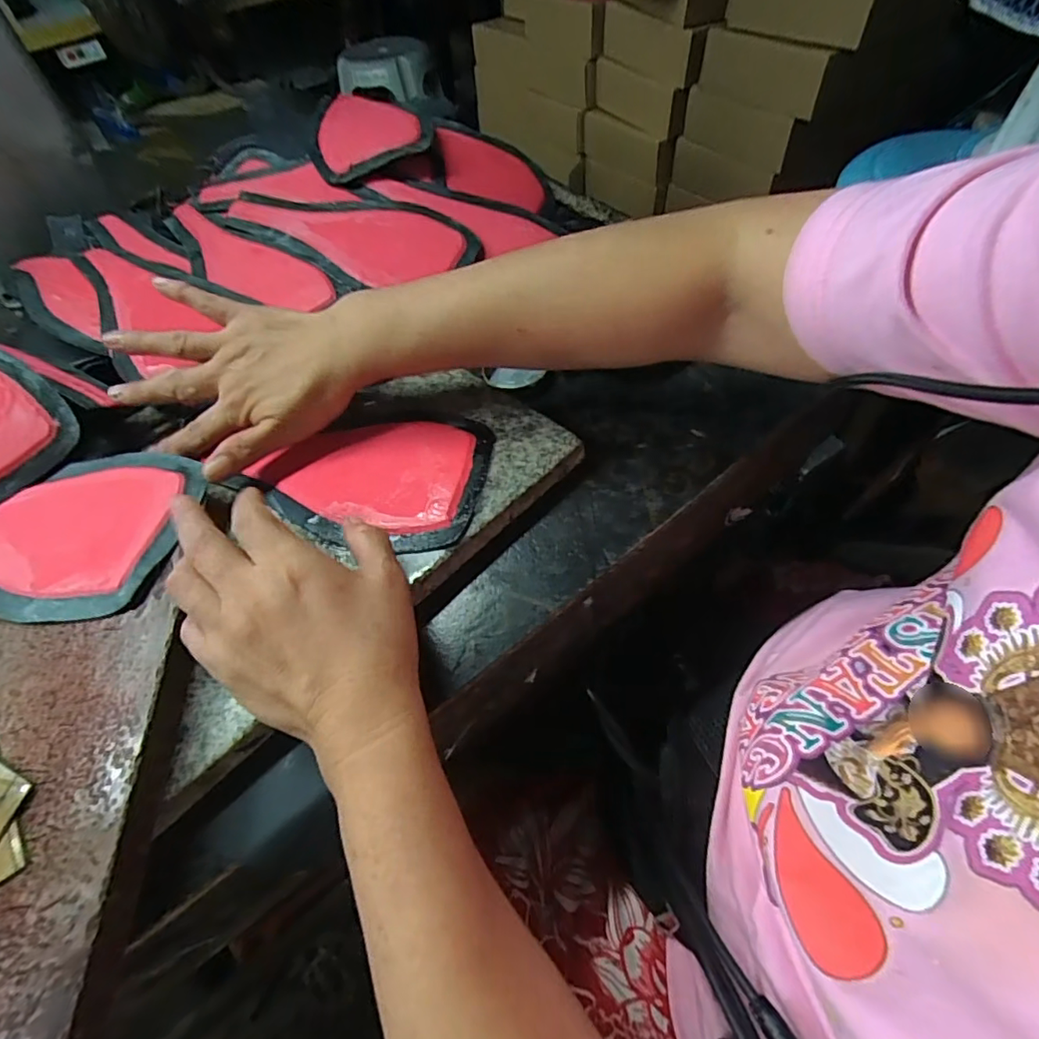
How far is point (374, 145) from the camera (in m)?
0.501
